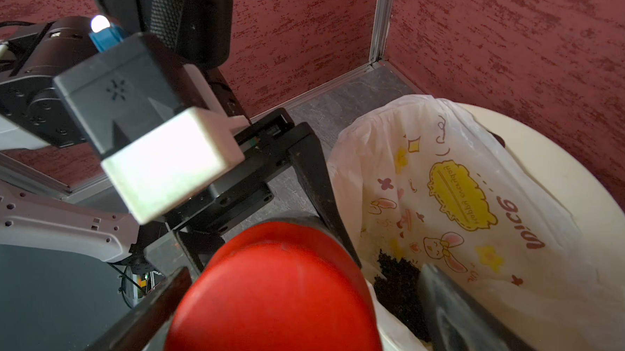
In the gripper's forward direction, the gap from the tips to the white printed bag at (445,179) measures 21.5 centimetres.
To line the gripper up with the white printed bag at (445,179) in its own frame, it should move 19.5 centimetres to the right and 9.5 centimetres down.
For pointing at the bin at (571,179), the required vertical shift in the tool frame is down.
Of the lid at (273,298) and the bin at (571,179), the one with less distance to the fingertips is the lid.
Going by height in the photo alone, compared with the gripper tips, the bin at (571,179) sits higher.
